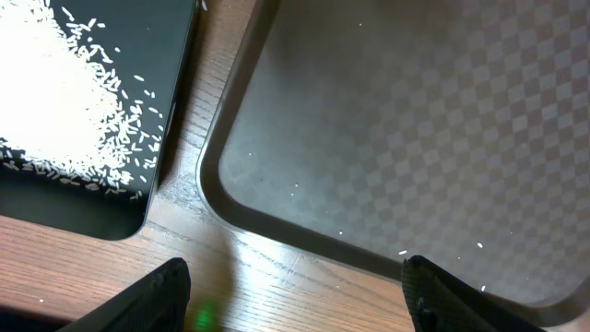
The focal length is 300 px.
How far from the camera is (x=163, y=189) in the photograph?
24.2 centimetres

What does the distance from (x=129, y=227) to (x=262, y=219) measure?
100 mm

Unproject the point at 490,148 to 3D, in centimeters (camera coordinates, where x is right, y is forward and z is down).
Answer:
(16.0, 24.6, -1.5)

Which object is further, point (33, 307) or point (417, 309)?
point (33, 307)

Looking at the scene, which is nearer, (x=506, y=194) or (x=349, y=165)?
(x=349, y=165)

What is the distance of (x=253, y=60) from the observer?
210 mm

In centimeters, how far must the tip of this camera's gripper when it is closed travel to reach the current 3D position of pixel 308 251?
17.3

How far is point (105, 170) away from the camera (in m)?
0.229

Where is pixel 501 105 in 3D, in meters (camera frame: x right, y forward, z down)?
(0.160, 0.234, -0.048)

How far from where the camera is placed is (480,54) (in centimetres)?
21.9

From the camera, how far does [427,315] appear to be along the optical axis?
82 mm

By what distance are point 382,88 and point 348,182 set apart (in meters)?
0.078

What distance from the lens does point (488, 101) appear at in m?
0.232

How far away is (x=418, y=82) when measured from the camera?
22.3 cm

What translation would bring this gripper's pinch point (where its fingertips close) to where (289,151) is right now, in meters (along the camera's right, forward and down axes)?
(-0.005, 0.140, -0.045)

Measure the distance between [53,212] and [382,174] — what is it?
0.247m

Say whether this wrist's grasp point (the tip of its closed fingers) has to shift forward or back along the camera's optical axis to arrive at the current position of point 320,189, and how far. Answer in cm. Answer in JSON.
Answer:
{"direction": "forward", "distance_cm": 15.3}

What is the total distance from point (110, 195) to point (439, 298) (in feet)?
0.802

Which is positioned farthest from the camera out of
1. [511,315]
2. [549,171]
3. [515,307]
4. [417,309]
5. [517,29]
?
[515,307]

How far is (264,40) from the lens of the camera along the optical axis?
206 mm

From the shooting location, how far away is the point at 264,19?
201mm

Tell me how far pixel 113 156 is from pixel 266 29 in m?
0.148

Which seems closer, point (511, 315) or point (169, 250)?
point (511, 315)

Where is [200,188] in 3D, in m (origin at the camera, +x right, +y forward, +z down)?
(-0.076, 0.235, 0.017)

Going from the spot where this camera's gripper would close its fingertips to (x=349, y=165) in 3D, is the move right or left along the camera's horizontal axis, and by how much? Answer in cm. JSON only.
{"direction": "right", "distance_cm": 4.3}

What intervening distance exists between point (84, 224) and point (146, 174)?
0.173ft

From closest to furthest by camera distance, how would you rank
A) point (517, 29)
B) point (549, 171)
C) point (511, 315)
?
1. point (511, 315)
2. point (517, 29)
3. point (549, 171)
